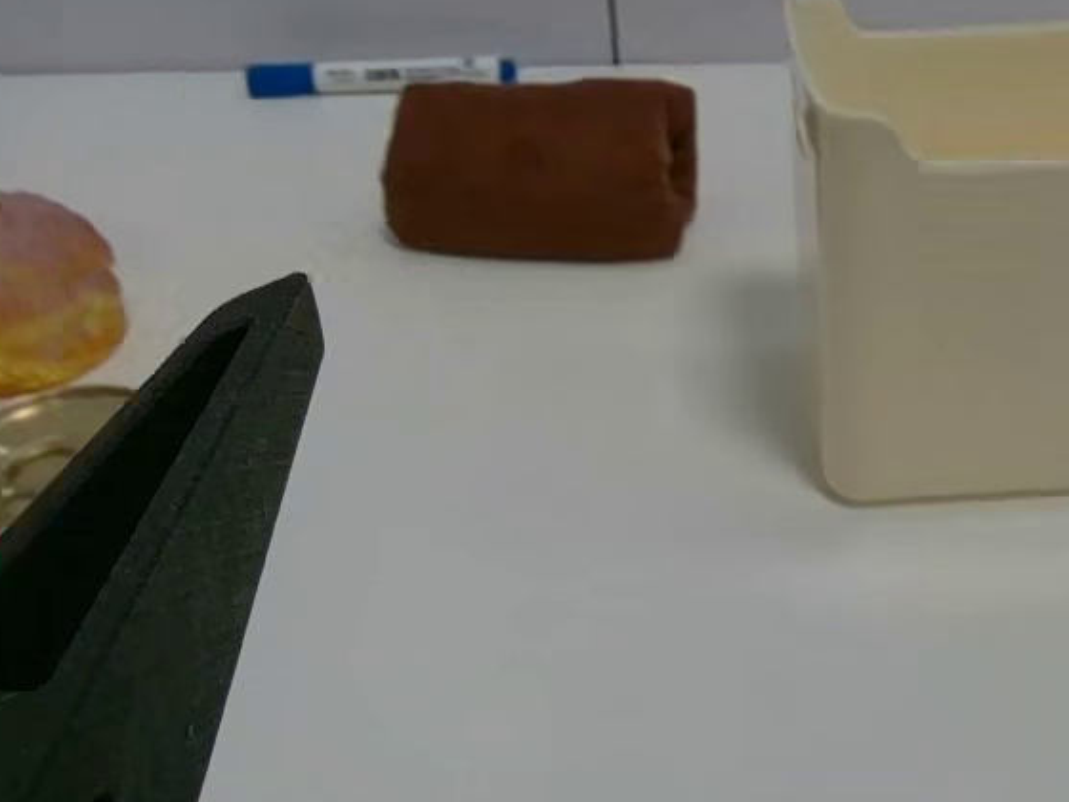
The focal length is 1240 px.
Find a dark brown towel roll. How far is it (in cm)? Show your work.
Position in the image: (543, 170)
Opposite edges: (539, 84), (539, 258)
Size in the image = 258 - 84 = 174 px
Actual size ≈ 6.9 cm
Depth = focal length · actual size / size in the image = 1240 · 6.9 / 174 = 49.2 cm
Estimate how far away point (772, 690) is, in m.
0.308
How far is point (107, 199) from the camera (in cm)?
56.4
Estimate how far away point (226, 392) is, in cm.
10.0
